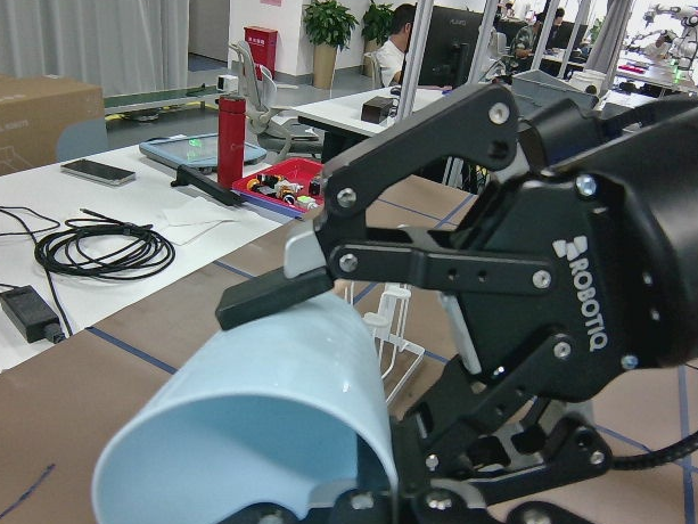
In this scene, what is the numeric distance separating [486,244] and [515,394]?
0.049 meters

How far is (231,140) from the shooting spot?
1.277 metres

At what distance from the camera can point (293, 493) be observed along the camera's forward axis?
0.181m

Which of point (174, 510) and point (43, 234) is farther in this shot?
point (43, 234)

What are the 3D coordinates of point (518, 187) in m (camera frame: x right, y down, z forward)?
(0.051, -0.022, 0.157)

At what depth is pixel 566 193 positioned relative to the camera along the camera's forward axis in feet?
0.513

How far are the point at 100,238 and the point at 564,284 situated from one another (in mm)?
1017

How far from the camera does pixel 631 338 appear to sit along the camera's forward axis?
0.558 feet

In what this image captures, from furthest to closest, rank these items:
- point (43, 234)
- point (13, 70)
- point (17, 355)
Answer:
point (13, 70)
point (43, 234)
point (17, 355)

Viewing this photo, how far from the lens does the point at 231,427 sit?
18.3 cm

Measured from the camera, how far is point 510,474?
7.27 inches

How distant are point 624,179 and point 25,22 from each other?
3.937m

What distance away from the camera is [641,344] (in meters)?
0.166

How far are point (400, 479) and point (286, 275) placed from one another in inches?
2.63

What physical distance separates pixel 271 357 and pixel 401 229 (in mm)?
60

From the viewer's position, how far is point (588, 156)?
161 mm

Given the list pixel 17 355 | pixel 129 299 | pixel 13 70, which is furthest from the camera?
pixel 13 70

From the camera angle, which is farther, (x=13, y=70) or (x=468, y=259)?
(x=13, y=70)

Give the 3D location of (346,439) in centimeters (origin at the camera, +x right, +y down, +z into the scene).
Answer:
(-0.1, 6.2, 18.3)

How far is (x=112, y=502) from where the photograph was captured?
148 mm

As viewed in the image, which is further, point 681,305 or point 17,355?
point 17,355

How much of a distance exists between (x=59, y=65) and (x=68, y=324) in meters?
3.386

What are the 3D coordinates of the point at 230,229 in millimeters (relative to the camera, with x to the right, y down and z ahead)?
(-256, -70, 1143)
